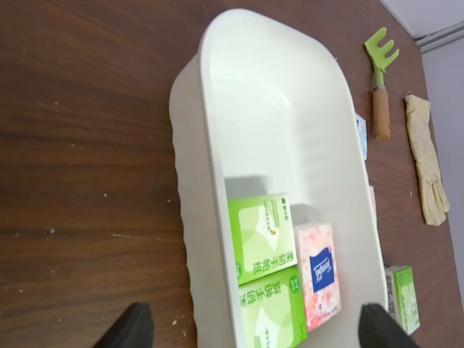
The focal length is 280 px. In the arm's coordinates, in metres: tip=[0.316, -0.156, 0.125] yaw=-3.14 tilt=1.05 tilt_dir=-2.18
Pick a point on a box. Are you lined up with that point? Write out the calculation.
Box: pixel (314, 235)
Where the gripper would land, going straight down: (132, 280)
Error right in the image ≈ 0.132 m
Error up in the image ≈ 0.026 m
Image right, in the arm's axes = (cos(yaw), sin(yaw)) = (cos(-3.14), sin(-3.14)) = (-1.000, -0.002)
Image up, in the arm's axes = (-sin(yaw), cos(yaw)) = (0.002, -1.000)
Move = error right · image right + error up · image up = 0.132 · (-1.000, -0.002) + 0.026 · (0.002, -1.000) = (-0.132, -0.026) m
New position = tip + move = (0.316, -0.156) + (-0.132, -0.026) = (0.184, -0.182) m
Length of the move = √((-0.132)² + (-0.026)²) = 0.135 m
Lined up (within 0.02 m)? 0.135 ≥ 0.02, so no
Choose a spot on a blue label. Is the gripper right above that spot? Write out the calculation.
Blue label: pixel (322, 268)
Where the gripper would land, going straight down: (132, 280)
Error right in the image ≈ 0.141 m
Error up in the image ≈ 0.002 m
Image right, in the arm's axes = (cos(yaw), sin(yaw)) = (cos(-3.14), sin(-3.14)) = (-1.000, -0.002)
Image up, in the arm's axes = (-sin(yaw), cos(yaw)) = (0.002, -1.000)
Move = error right · image right + error up · image up = 0.141 · (-1.000, -0.002) + 0.002 · (0.002, -1.000) = (-0.141, -0.002) m
New position = tip + move = (0.316, -0.156) + (-0.141, -0.002) = (0.175, -0.158) m
Length of the move = √((-0.141)² + (-0.002)²) = 0.141 m
Lined up (within 0.02 m)? 0.141 ≥ 0.02, so no
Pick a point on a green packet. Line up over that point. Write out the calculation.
Green packet: pixel (263, 238)
Where the gripper would land, going straight down: (132, 280)
Error right in the image ≈ 0.073 m
Error up in the image ≈ 0.023 m
Image right, in the arm's axes = (cos(yaw), sin(yaw)) = (cos(-3.14), sin(-3.14)) = (-1.000, -0.002)
Image up, in the arm's axes = (-sin(yaw), cos(yaw)) = (0.002, -1.000)
Move = error right · image right + error up · image up = 0.073 · (-1.000, -0.002) + 0.023 · (0.002, -1.000) = (-0.073, -0.023) m
New position = tip + move = (0.316, -0.156) + (-0.073, -0.023) = (0.243, -0.179) m
Length of the move = √((-0.073)² + (-0.023)²) = 0.077 m
Lined up to begin with (within 0.02 m)? 0.077 ≥ 0.02, so no
